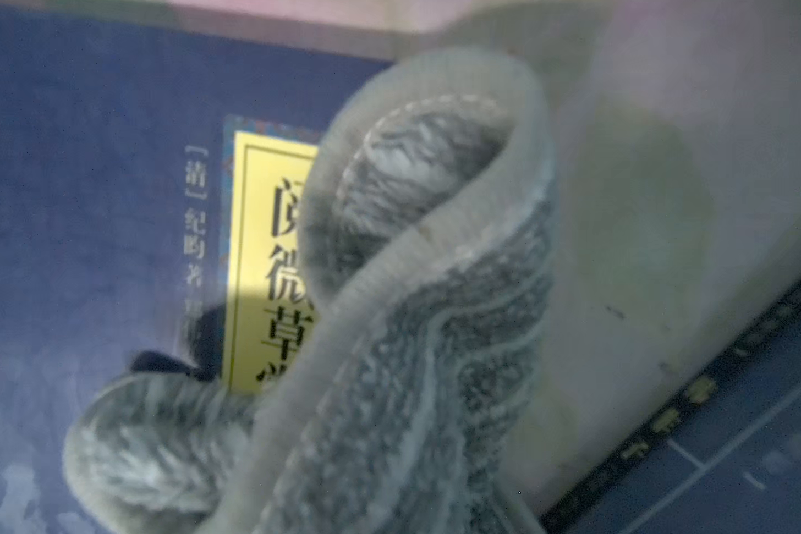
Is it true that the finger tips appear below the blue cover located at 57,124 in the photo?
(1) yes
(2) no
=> 1
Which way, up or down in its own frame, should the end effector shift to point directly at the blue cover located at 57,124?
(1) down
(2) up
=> 2
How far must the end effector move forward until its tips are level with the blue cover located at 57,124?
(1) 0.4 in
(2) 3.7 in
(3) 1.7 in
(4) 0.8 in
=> 4
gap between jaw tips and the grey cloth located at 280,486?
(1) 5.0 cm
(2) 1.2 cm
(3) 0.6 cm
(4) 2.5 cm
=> 1
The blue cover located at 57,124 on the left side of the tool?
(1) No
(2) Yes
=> 2
